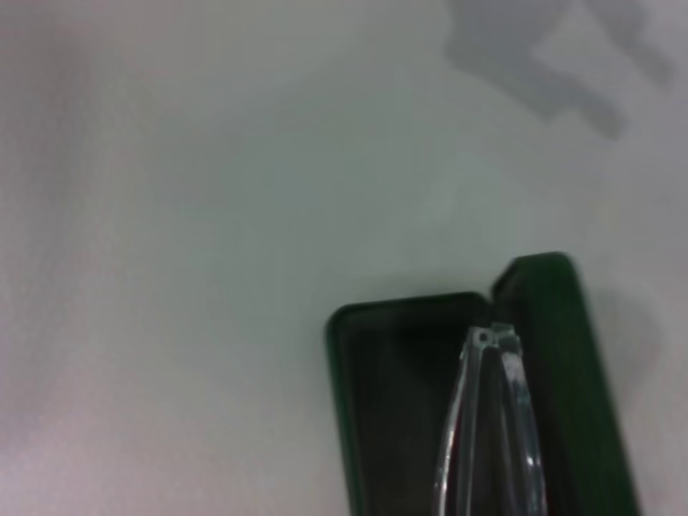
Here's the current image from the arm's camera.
Please report the distance between the lens and the spot at (384, 497). (Unit: metres)
=> 0.226 m
Need depth of the case @ (391, 409) from the camera. (Unit: metres)
=> 0.233 m
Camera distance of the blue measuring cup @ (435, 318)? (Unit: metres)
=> blue measuring cup not visible
Estimate, in the real 3D scene, the distance from the spot at (447, 168) to the spot at (14, 175). (Unit: metres)
=> 0.167 m
